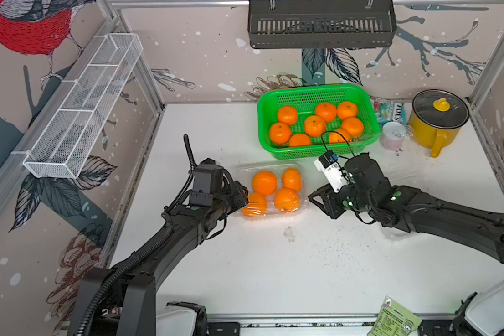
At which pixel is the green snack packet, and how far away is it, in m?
(388, 110), 1.160 m
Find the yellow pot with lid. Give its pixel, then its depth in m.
(437, 115), 1.026 m
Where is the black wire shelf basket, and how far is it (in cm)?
(276, 23), 107.8 cm
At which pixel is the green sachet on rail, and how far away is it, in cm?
(390, 328), 75.4 cm
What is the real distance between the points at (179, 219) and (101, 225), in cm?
48.1
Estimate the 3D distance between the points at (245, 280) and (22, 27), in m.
0.758
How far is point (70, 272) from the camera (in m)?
0.814
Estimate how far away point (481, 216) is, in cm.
52.0
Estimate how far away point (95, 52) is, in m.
0.859
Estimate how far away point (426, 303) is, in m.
0.807
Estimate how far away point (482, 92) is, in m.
1.202
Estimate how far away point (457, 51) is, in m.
1.107
